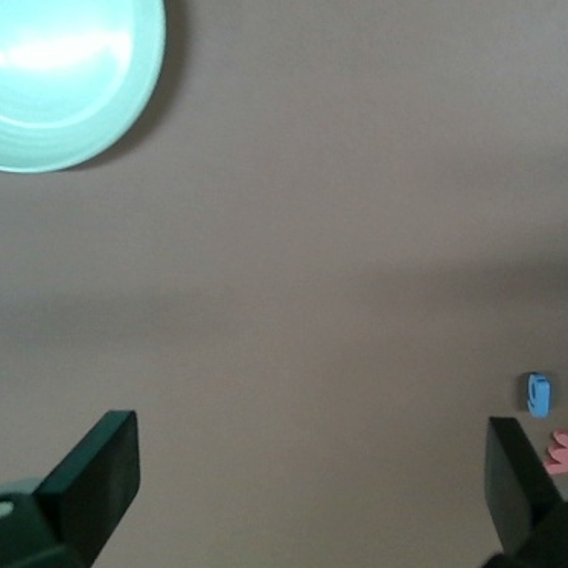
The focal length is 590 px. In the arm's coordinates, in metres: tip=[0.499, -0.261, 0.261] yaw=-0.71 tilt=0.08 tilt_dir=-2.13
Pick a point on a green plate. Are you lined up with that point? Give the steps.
Green plate: at (12, 20)
Spot straight below the gripper: (331, 243)
Offset right in the image ~ -0.211 m
Offset up in the image ~ 0.161 m
Image right, in the arm's axes = (cos(yaw), sin(yaw)) = (cos(-0.71), sin(-0.71)) = (0.758, -0.652)
Image up, in the arm's axes = (-sin(yaw), cos(yaw)) = (0.652, 0.758)
Move = offset right * image right + offset up * image up = -0.211 * (0.758, -0.652) + 0.161 * (0.652, 0.758) = (-0.055, 0.260) m
Target = tip + move = (0.499, -0.261) + (-0.055, 0.260) = (0.444, -0.001) m
Distance to move = sqrt((-0.055)**2 + 0.260**2) = 0.266 m
Lined up (within 0.02 m)? 0.266 >= 0.02, so no
